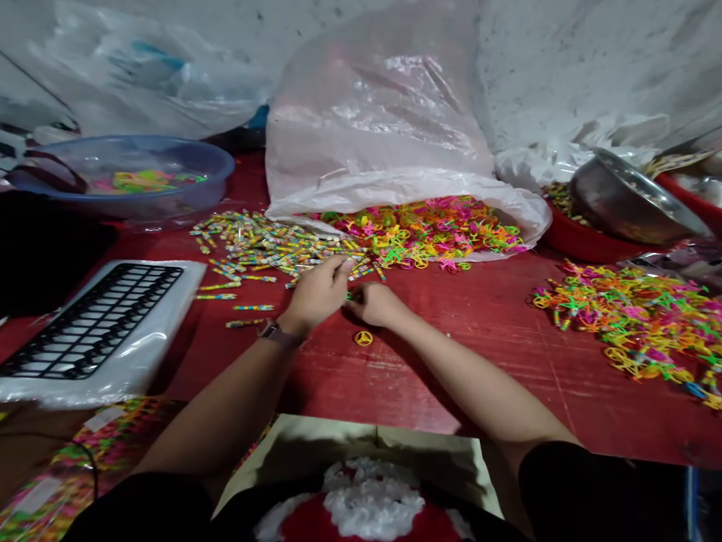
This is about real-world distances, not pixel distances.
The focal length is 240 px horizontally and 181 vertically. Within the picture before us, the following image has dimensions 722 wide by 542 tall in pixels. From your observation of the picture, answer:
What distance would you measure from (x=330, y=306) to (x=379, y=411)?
0.208 meters

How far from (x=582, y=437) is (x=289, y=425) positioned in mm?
462

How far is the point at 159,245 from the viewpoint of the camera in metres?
0.531

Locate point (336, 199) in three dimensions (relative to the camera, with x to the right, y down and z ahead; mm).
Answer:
(-42, -172, 439)

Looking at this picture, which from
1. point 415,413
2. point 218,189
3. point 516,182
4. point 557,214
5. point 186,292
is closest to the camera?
point 415,413

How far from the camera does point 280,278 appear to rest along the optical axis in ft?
1.596

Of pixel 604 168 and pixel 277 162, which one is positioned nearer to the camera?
pixel 604 168

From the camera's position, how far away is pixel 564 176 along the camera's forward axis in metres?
0.660

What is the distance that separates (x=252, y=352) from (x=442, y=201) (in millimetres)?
460

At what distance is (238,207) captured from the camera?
634mm

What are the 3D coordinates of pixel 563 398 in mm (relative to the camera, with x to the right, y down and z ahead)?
(329, 272, 349)

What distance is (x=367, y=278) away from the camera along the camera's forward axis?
1.621 feet

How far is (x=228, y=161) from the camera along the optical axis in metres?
0.610

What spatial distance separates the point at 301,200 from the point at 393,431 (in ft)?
1.904

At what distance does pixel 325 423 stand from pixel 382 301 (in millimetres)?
290

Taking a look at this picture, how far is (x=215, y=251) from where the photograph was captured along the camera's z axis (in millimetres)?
531

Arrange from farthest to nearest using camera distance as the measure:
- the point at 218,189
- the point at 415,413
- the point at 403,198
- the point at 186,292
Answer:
the point at 218,189
the point at 186,292
the point at 403,198
the point at 415,413

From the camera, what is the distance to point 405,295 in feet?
1.549

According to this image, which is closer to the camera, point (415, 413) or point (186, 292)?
point (415, 413)

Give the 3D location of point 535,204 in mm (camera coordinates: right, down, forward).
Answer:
(408, -204, 508)

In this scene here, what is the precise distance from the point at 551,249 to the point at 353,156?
0.624 metres

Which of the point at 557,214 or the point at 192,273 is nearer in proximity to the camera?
the point at 192,273

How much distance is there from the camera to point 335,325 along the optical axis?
0.420 metres
